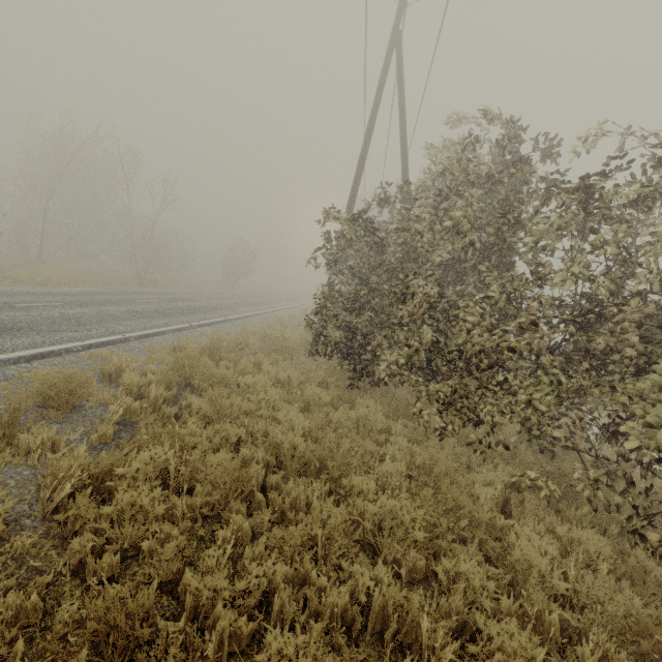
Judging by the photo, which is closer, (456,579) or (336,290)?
(456,579)

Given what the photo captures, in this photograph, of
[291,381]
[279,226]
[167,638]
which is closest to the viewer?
[167,638]

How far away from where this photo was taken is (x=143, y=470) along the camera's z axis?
3529 millimetres

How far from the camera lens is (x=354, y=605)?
287 centimetres

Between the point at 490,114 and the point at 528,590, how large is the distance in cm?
726

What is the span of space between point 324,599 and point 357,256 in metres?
6.60

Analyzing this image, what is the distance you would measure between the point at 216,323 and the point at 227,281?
2992 centimetres

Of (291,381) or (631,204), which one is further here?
(291,381)

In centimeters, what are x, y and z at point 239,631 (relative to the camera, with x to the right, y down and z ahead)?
(-67, 218, 241)

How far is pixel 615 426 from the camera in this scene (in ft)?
15.7

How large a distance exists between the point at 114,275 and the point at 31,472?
26.1m

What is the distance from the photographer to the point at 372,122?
10.5 meters

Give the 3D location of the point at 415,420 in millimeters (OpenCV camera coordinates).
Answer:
(1824, 1935, 7160)

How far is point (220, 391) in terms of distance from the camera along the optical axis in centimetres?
573

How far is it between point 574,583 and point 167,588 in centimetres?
388

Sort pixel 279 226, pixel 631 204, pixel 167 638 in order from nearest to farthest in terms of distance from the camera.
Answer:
pixel 167 638 → pixel 631 204 → pixel 279 226

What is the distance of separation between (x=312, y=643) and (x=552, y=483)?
409 centimetres

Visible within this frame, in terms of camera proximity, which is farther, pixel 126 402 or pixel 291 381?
pixel 291 381

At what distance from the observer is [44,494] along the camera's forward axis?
3.39 metres

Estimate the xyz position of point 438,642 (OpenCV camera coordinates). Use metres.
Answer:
(0.83, 2.41, 2.55)

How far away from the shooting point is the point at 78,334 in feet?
27.1

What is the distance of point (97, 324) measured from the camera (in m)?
9.53

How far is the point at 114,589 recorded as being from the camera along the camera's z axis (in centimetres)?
262
